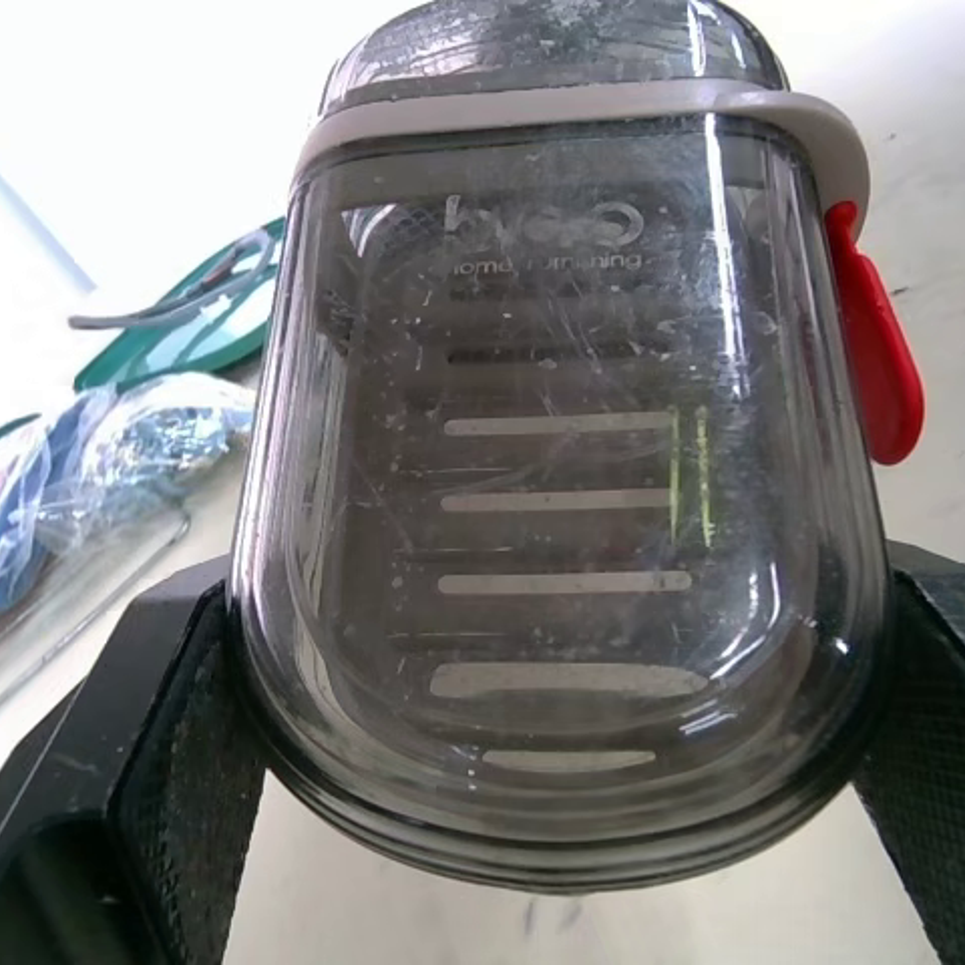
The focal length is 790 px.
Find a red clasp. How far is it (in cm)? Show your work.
Pixel: (873, 342)
Edge pixels: (847, 201), (904, 458)
Span in the image = sqrt((904 - 847)**2 + (458 - 201)**2) = 263 px
Actual span ~ 3.2 cm
Depth = focal length * actual span / span in the image = 790 * 3.2 / 263 = 9.6 cm
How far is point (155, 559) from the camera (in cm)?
35.1
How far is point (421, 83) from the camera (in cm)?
9.7
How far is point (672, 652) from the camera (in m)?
0.07
